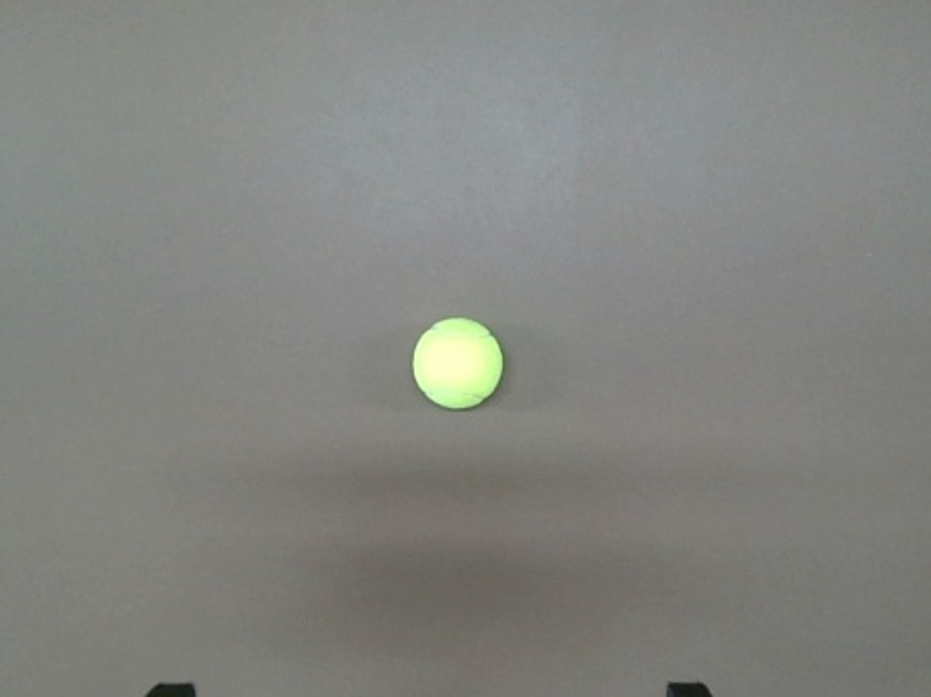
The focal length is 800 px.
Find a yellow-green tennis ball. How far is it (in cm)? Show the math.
Pixel: (458, 355)
Edges: (432, 326), (482, 401)
Apparent size = √((482 − 432)² + (401 − 326)²) = 90 px
Actual size ≈ 6.6 cm
Depth = focal length × actual size ÷ apparent size = 800 × 6.6 ÷ 90 = 58.7 cm
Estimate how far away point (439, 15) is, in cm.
57.8
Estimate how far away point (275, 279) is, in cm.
61.3
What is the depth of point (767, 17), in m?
0.57
